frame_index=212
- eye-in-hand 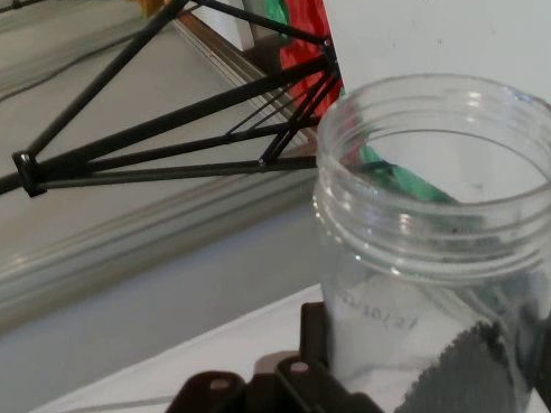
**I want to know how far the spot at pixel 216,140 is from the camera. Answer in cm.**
104.9

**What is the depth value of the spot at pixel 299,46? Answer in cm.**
116.4

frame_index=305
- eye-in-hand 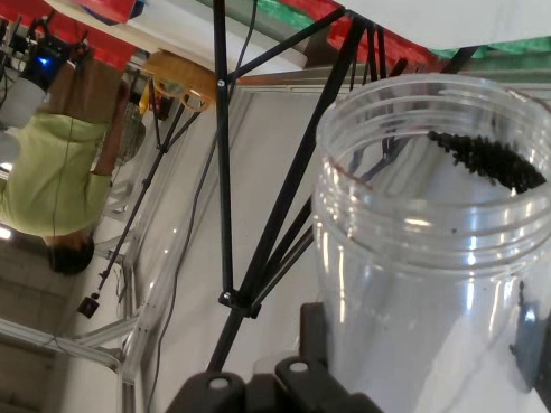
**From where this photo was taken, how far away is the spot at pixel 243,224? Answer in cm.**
219.3

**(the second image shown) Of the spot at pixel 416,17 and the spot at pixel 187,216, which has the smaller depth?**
spot at pixel 416,17

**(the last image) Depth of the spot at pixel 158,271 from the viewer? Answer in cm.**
317.9

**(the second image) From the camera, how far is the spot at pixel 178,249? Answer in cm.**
302.9

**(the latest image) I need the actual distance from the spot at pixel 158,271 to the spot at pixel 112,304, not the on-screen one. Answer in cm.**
92.8

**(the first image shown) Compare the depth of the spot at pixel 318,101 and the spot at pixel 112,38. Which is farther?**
spot at pixel 112,38

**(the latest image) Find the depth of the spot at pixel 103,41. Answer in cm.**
279.5

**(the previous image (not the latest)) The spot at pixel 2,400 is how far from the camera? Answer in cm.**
92.9

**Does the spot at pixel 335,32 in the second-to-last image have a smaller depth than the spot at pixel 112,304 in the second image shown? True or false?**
True.

